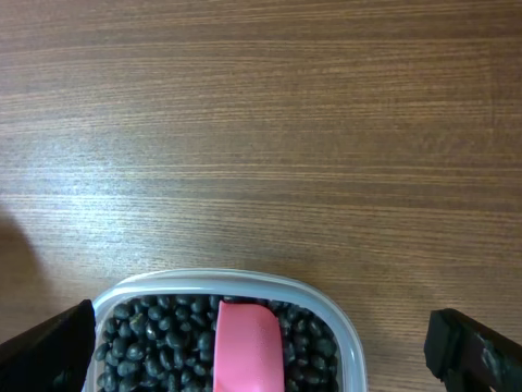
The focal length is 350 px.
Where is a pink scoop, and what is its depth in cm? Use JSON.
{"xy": [249, 366], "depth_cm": 17.7}
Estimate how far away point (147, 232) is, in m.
0.279
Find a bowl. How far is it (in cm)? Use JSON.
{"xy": [196, 281], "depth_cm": 19.3}
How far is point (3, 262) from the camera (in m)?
0.305
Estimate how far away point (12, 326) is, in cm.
29.7
